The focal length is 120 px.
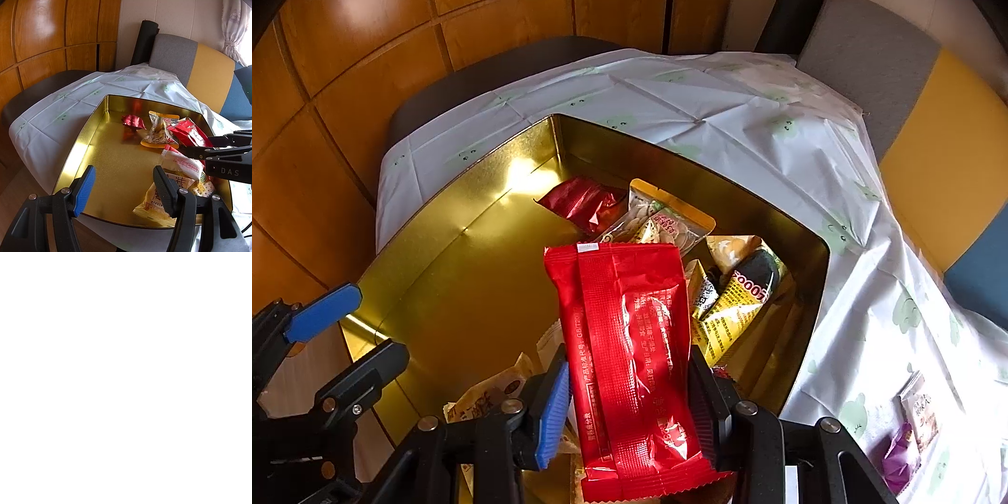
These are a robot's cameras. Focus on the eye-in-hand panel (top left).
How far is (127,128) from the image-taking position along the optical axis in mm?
283

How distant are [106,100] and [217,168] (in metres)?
0.285

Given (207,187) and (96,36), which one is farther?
(96,36)

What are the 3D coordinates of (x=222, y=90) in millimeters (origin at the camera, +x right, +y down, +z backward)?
(807, -319, -729)

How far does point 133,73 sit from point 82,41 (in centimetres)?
56.7

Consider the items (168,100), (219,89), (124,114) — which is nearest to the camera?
(124,114)

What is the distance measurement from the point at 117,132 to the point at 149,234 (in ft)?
0.718

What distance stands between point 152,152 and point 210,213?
191 millimetres

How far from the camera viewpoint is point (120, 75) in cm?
59.1

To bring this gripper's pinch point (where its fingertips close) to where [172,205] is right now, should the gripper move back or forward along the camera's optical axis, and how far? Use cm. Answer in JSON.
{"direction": "back", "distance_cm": 6.8}

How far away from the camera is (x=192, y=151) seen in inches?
5.93

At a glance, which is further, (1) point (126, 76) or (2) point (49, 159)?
(1) point (126, 76)

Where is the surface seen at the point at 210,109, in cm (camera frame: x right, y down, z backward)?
(35.2, -7.6, -40.8)

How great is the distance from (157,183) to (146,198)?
0.079 m

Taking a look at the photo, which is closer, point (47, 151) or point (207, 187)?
point (207, 187)

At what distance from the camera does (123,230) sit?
0.414 ft

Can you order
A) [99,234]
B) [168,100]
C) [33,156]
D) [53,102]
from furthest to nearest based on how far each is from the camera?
[168,100] → [53,102] → [33,156] → [99,234]

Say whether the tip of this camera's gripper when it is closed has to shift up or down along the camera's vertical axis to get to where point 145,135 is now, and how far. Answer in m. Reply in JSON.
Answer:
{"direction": "up", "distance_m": 0.023}

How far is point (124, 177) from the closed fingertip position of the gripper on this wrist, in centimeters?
7.9

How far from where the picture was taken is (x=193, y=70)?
79.4cm

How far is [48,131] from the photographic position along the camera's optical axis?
25.8 cm

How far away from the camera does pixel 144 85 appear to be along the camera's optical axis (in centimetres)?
48.9

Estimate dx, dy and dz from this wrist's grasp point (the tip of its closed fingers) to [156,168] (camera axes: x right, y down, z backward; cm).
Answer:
(3.1, -0.6, 2.5)

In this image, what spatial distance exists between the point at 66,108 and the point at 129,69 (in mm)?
529

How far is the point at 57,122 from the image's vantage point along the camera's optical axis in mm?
285

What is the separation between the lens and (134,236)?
0.119 m

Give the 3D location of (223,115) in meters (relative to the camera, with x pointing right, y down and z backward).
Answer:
(0.871, -0.113, -0.795)
